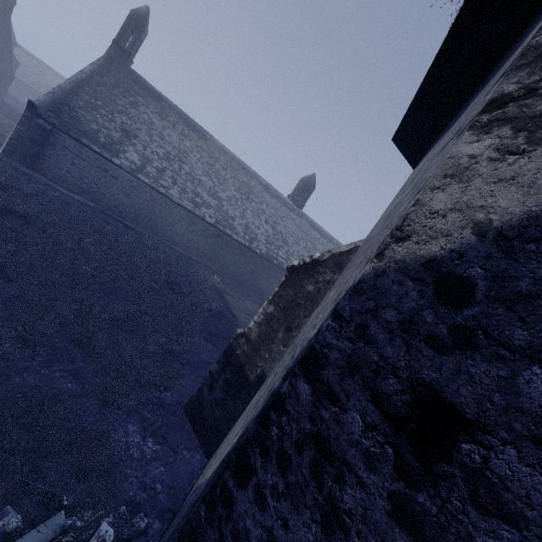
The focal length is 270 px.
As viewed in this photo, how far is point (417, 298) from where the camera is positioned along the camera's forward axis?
157 cm

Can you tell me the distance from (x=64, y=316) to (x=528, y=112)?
7879mm

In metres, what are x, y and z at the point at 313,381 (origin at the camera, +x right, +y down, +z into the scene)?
(0.29, 0.75, 1.85)

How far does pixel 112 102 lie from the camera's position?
18172mm

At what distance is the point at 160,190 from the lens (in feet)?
59.9

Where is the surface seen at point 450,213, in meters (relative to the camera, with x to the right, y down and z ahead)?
(1.10, -0.35, 1.66)

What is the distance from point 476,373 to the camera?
122 cm

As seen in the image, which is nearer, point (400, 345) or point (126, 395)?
point (400, 345)

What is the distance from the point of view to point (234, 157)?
83.5ft

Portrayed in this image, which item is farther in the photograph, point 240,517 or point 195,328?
point 195,328

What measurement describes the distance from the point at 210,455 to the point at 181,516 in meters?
2.65

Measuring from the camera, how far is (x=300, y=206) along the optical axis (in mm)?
30094

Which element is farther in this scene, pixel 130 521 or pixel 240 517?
pixel 130 521

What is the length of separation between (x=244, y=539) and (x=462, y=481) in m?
1.40

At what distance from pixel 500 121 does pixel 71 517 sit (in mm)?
5623

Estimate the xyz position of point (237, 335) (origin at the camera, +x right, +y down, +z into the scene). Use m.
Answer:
(-0.73, 1.41, 5.88)

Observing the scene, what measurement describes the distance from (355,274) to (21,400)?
15.9 ft

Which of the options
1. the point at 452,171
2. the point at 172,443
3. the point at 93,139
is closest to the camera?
the point at 452,171

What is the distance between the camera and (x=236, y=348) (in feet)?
18.9

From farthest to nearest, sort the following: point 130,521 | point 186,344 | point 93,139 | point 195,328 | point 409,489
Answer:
point 93,139 > point 195,328 > point 186,344 > point 130,521 > point 409,489

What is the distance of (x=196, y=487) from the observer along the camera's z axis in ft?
11.5

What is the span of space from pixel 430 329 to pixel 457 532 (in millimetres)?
809

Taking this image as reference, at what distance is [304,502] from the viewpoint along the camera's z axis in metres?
1.53
